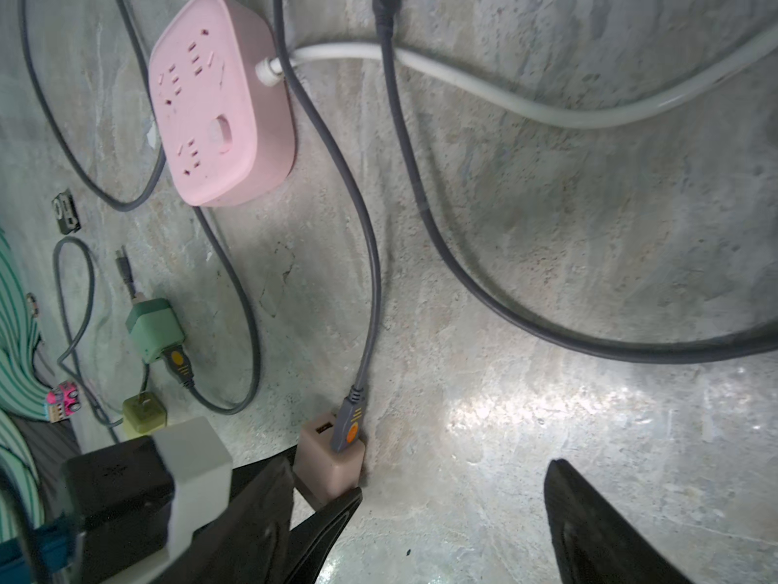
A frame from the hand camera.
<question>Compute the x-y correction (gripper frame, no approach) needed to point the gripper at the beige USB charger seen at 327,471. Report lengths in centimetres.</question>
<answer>Aligning the claw with the beige USB charger seen at 327,471 in the gripper's frame takes 5.5 centimetres to the left and 9.6 centimetres down.</answer>
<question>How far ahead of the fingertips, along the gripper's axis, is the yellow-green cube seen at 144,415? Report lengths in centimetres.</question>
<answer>Approx. 20.0 centimetres.</answer>
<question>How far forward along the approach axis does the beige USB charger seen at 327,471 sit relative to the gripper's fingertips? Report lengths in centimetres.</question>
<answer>Something like 7.3 centimetres.</answer>
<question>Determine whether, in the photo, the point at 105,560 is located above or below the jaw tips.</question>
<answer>In the photo, the point at 105,560 is below the jaw tips.</answer>
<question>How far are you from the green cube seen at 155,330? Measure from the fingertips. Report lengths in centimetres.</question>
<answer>I estimate 31.8 centimetres.</answer>
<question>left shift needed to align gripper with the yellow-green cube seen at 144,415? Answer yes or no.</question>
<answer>yes</answer>
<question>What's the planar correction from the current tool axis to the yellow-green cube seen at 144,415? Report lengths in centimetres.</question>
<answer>It's 29.6 centimetres to the left and 18.5 centimetres down in the gripper's frame.</answer>
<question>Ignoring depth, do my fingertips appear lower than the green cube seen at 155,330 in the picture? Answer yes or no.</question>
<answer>Yes.</answer>
